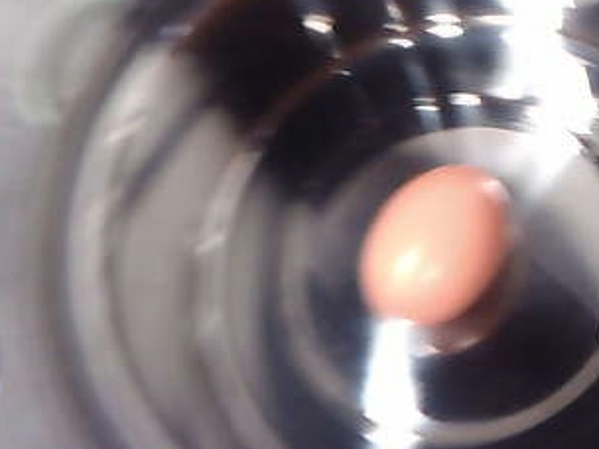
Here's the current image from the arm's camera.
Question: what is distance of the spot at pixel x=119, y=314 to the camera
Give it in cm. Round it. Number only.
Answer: 28

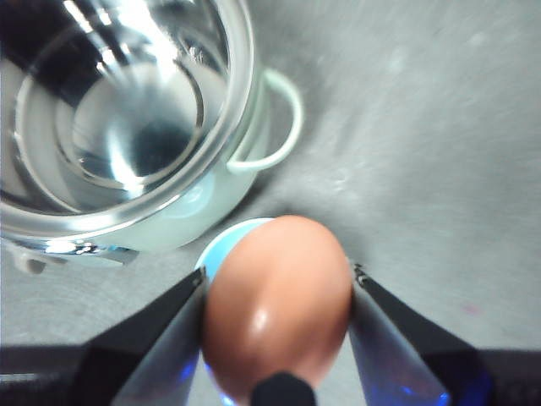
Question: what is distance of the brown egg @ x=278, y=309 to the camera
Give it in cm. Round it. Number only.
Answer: 11

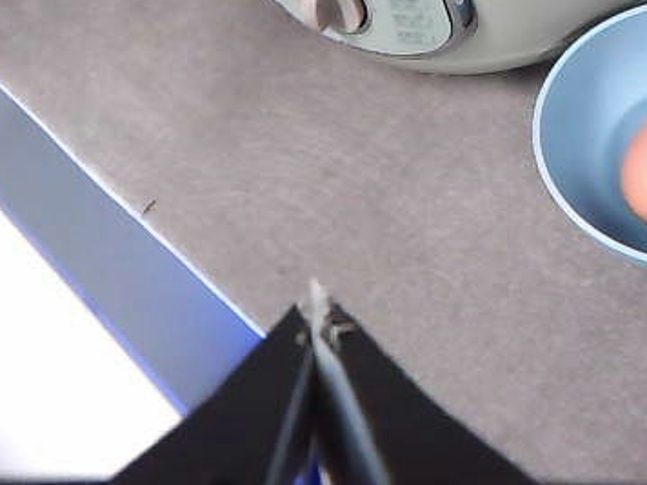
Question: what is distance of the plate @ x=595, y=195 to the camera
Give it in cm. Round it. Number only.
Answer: 37

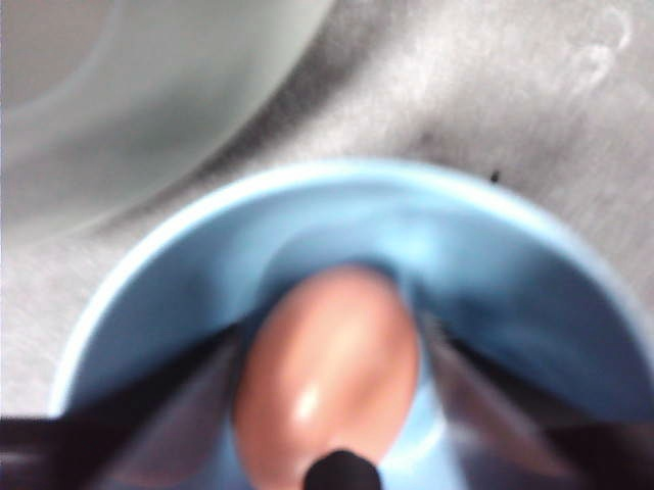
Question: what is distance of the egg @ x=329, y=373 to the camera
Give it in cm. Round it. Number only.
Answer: 11

